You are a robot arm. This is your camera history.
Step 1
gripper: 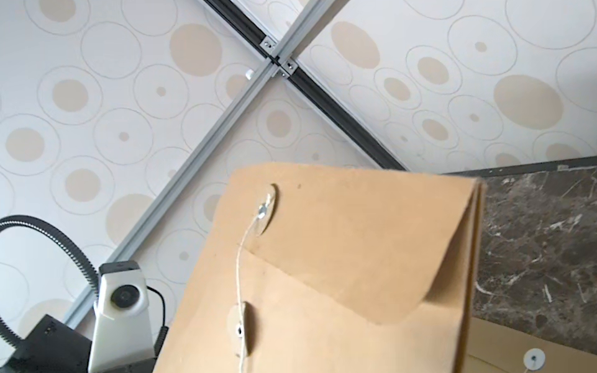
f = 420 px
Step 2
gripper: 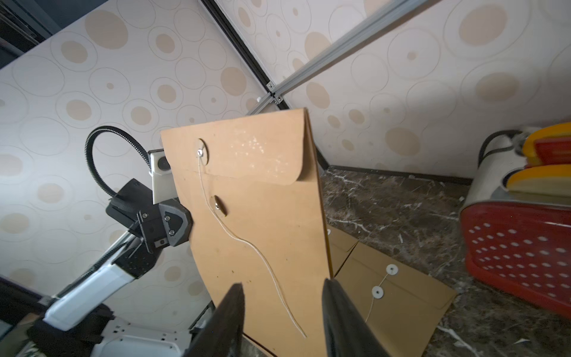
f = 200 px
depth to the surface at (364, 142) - 728mm
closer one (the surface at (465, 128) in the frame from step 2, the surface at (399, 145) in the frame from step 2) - the surface at (465, 128) in the frame from step 2
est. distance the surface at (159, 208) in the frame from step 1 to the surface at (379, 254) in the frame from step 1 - 778mm
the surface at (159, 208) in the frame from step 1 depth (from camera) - 853mm
